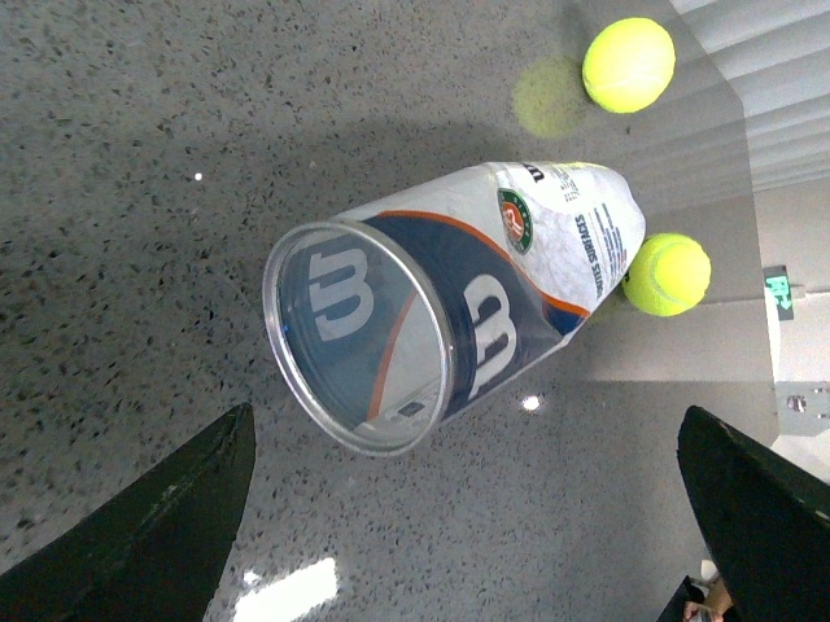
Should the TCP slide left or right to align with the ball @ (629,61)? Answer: Right
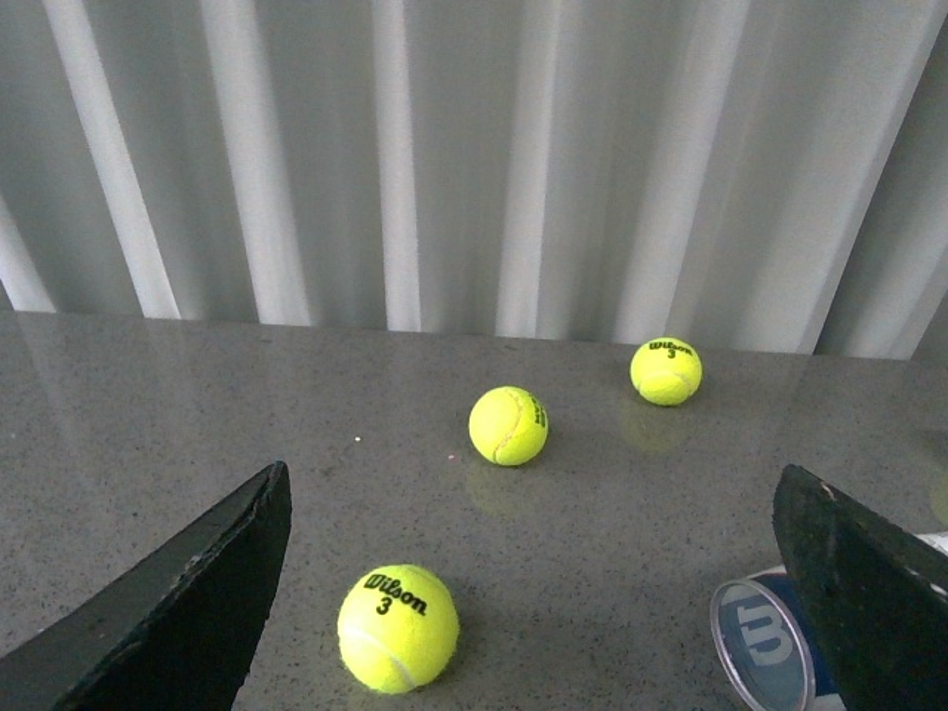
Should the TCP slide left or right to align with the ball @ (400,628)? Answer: Left
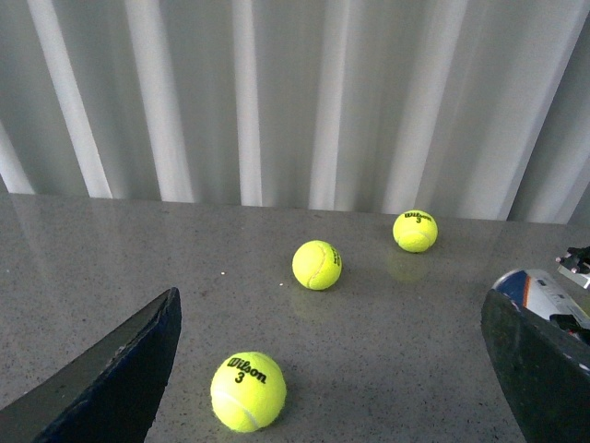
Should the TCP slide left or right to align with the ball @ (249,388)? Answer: Left
